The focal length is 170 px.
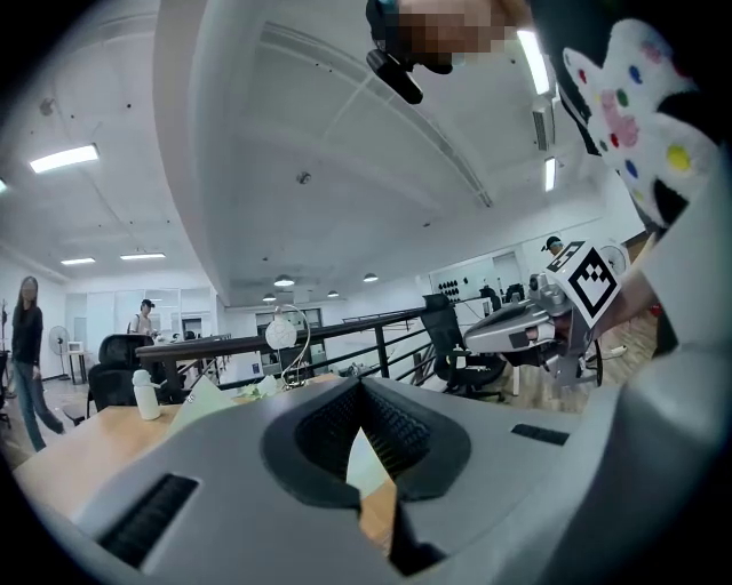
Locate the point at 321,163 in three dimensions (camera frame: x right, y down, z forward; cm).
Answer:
(-69.1, -210.9, 239.0)

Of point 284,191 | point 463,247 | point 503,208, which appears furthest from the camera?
point 463,247

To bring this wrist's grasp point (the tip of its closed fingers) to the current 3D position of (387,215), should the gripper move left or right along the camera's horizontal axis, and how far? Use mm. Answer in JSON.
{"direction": "right", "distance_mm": 584}

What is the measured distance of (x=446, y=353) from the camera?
1.29 m

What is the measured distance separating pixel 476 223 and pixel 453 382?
5.10 meters

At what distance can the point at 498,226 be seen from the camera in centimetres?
418.9

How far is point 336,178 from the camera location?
2774 mm

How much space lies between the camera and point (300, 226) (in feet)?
12.77

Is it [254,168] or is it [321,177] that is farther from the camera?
[321,177]

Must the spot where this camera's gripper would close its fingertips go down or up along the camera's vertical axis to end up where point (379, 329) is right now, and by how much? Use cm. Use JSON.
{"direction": "down", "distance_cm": 26.3}

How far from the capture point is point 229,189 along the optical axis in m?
2.20

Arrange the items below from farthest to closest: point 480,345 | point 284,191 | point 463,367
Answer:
1. point 284,191
2. point 463,367
3. point 480,345

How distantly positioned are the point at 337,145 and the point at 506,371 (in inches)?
159.04

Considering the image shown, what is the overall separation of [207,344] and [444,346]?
71.51 inches

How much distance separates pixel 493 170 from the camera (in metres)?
2.71

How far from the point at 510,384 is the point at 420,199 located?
4049 millimetres

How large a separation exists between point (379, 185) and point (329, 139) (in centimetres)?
141.0

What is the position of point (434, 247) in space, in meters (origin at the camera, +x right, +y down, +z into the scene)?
(2.426, -1.584, 5.655)

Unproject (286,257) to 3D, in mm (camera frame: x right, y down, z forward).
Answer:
(-2479, -1121, 5166)

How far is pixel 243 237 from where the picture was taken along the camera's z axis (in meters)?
3.54

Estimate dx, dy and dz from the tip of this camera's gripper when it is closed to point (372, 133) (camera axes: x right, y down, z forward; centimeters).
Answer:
(10.9, -240.9, 188.6)

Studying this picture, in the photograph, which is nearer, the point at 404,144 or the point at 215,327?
the point at 404,144

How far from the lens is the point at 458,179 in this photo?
317.8 cm

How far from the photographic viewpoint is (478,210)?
169.92 inches

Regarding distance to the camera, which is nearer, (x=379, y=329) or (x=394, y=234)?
(x=379, y=329)

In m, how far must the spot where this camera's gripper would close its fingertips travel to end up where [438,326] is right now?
1.71

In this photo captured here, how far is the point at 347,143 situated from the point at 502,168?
327.5cm
